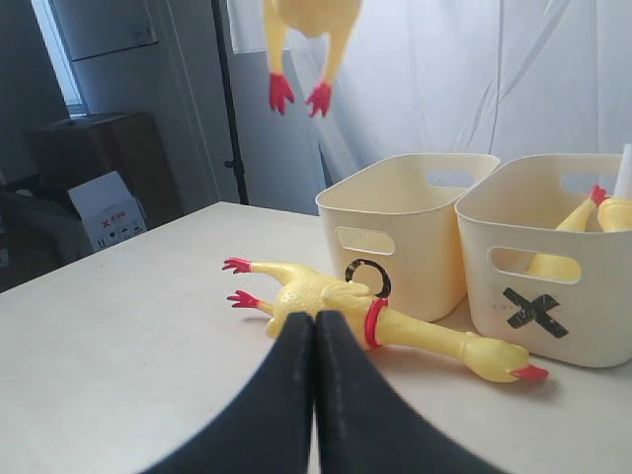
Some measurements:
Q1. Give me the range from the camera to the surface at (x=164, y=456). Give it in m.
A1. Approximately 0.44 meters.

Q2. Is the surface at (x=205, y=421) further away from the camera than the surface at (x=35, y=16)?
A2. Nope.

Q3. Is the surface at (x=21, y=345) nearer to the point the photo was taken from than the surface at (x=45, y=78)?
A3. Yep.

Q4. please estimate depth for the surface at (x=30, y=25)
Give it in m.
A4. Approximately 2.15 meters.

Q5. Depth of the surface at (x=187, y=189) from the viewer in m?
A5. Approximately 2.19 meters.

